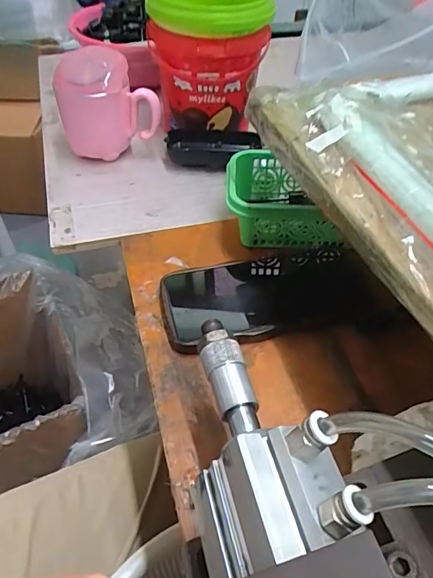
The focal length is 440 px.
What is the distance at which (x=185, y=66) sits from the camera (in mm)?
466

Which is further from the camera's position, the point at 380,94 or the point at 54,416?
the point at 54,416

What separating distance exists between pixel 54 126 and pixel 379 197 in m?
0.459

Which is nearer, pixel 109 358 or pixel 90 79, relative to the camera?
pixel 90 79

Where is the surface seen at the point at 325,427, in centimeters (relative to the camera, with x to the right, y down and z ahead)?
(4.5, 5.7, 18.4)

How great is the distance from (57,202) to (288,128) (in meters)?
0.271

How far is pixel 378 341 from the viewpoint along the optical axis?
0.341 metres

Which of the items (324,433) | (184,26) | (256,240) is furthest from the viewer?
(184,26)

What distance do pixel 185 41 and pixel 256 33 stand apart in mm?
73

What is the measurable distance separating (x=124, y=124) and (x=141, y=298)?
25.8 centimetres

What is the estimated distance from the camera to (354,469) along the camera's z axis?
0.602 feet

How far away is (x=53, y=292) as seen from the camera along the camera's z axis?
2.409 ft

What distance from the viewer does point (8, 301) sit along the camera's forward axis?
2.423 feet

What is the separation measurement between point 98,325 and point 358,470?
485mm

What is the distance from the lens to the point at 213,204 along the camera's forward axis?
46.1cm

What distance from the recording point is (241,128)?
1.704 feet

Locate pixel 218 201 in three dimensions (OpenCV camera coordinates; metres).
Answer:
(0.002, -0.091, 0.461)

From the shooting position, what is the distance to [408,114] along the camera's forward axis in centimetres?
29.8

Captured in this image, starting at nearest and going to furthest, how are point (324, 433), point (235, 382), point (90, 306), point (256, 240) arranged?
point (324, 433)
point (235, 382)
point (256, 240)
point (90, 306)

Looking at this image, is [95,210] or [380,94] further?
[95,210]

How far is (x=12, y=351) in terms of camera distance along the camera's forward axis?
0.791m

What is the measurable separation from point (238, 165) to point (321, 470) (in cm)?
30.5

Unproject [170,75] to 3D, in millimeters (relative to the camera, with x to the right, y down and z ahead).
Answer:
(-51, -233, 485)
